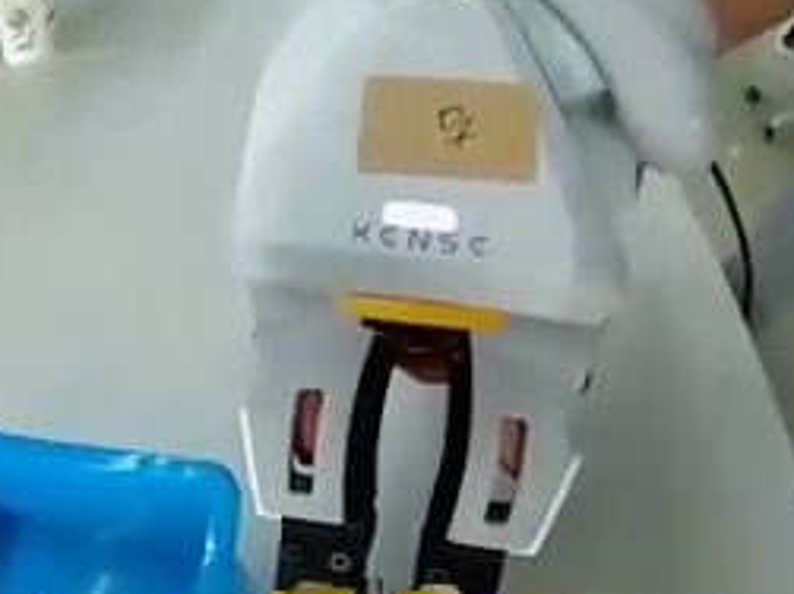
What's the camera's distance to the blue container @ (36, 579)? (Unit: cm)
Approx. 20.3 cm.

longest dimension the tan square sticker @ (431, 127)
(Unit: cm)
Approx. 2.5 cm.

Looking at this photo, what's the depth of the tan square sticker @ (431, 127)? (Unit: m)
Approx. 0.094 m.

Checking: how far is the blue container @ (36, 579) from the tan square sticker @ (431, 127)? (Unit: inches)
Approx. 8.3 in.

